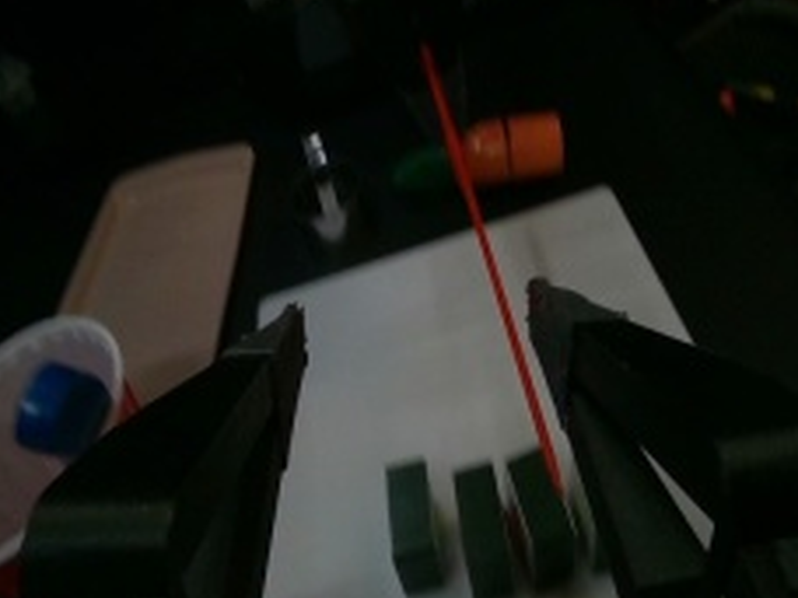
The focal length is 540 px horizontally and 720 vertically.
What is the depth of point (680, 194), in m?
0.37
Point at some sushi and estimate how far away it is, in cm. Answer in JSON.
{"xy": [484, 519], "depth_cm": 23.8}
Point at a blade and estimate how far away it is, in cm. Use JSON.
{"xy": [425, 169], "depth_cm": 42.3}
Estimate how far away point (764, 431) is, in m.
0.08
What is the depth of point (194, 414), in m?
0.09
